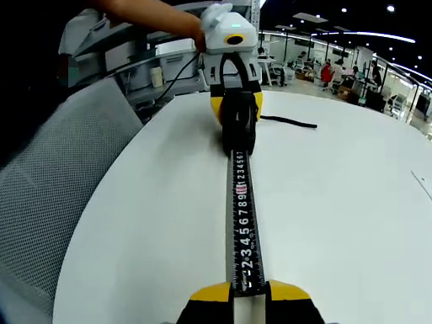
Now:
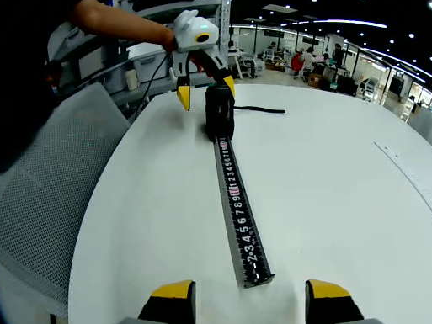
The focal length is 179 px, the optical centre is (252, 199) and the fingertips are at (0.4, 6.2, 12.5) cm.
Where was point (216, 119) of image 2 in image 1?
[234, 127]
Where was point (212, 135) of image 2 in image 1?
[228, 145]
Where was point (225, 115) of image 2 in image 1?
[245, 124]
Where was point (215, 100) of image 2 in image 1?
[233, 106]
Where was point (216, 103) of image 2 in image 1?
[234, 109]
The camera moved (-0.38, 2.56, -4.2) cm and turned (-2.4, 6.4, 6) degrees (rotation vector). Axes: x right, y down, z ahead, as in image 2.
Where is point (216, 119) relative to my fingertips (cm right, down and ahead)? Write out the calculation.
Same point in image 1: (234, 127)
Lens distortion: too large to triangulate
Estimated depth ≈ 25.8 cm
Right of the camera ≈ -5.6 cm
Down from the camera ≈ -12.5 cm
From the fingertips = (right, down, depth) − fingertips = (-5.6, -12.5, 25.8) − (0.4, 6.2, 12.5) = (-6.0, -18.7, 13.3) cm
Between the fingers? no
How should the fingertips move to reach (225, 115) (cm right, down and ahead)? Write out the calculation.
Same point in image 1: (245, 124)
Lens distortion: too large to triangulate
Estimated depth ≈ 25.4 cm
Right of the camera ≈ -4.2 cm
Down from the camera ≈ -13.0 cm
From the fingertips = (right, down, depth) − fingertips = (-4.2, -13.0, 25.4) − (0.4, 6.2, 12.5) = (-4.6, -19.2, 12.9) cm
Between the fingers? no
